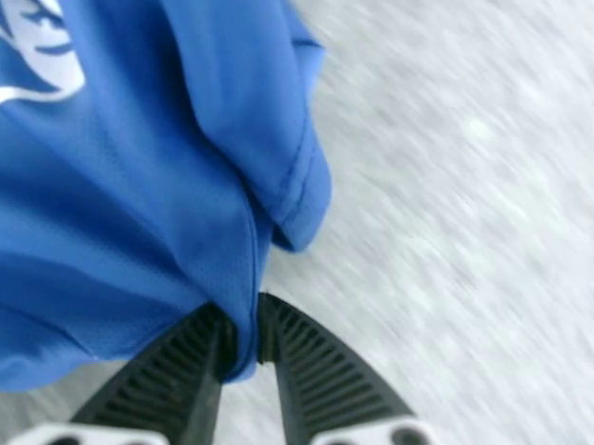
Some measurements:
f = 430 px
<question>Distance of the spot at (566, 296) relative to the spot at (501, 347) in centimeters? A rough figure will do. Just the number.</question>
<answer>4</answer>
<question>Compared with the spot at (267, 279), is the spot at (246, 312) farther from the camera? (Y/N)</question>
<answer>N</answer>
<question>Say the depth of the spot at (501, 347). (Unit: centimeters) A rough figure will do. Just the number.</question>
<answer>18</answer>
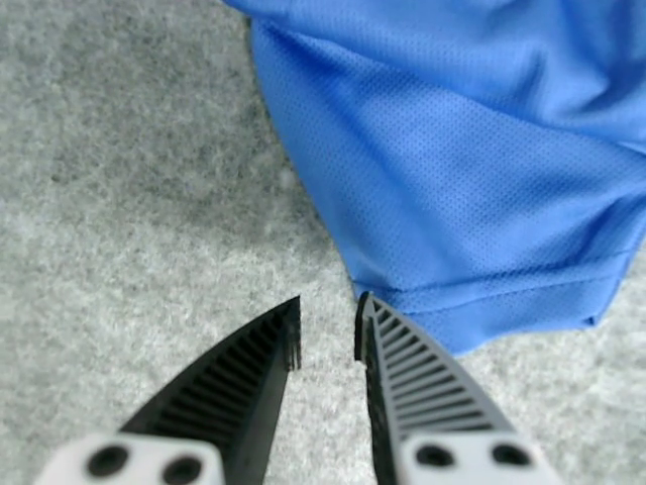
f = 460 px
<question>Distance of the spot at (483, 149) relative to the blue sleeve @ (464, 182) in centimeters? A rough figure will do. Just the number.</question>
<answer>1</answer>
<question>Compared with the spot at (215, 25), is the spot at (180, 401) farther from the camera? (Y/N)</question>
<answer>N</answer>
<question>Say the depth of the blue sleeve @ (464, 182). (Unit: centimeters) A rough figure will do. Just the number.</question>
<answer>13</answer>
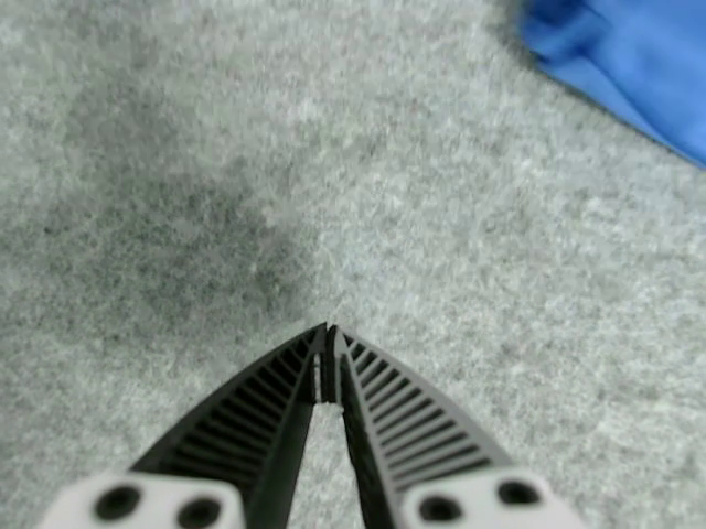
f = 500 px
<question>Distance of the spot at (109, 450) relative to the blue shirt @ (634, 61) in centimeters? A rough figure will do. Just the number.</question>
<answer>20</answer>
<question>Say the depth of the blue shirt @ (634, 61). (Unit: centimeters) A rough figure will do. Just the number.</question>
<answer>16</answer>
